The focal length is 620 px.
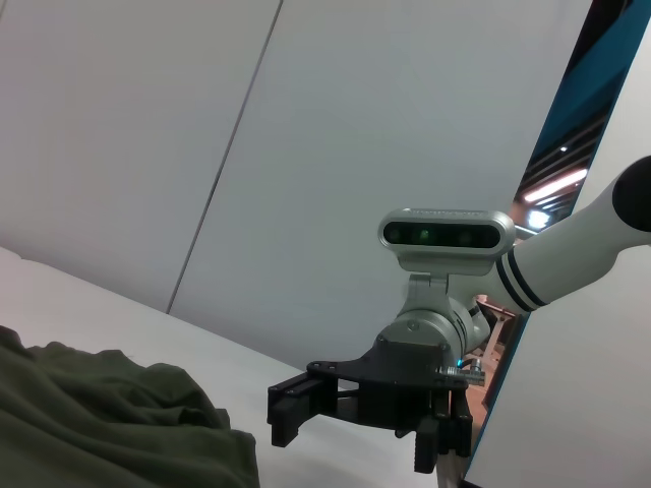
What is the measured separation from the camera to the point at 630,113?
95.00 inches

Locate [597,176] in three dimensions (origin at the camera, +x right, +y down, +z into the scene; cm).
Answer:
(108.2, -27.7, 242.9)

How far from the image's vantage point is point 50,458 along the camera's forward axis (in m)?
0.370

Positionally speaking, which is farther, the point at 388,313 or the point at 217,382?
the point at 388,313

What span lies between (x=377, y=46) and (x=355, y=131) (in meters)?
0.112

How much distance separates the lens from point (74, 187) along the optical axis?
0.859 metres

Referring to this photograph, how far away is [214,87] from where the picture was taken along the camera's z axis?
83.2 cm

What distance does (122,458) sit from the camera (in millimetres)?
378

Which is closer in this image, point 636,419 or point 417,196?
point 417,196

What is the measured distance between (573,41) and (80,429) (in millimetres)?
696

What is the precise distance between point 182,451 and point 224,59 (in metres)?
0.573

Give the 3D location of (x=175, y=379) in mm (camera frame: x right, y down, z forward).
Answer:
(-117, 108, 509)

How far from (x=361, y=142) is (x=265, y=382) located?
33.0cm

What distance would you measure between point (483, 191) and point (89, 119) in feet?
1.765

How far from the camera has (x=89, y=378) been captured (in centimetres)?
46.5

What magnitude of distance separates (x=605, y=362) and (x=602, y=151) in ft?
2.654

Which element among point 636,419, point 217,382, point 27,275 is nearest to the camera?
point 217,382

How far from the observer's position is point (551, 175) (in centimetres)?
346.0

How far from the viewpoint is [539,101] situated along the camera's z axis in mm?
771

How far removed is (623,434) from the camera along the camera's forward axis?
87.90 inches

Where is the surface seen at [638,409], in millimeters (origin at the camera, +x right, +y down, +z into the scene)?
(1138, 578, 2232)

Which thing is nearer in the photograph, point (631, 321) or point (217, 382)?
point (217, 382)

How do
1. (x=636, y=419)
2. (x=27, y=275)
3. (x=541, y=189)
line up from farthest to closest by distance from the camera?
(x=541, y=189)
(x=636, y=419)
(x=27, y=275)
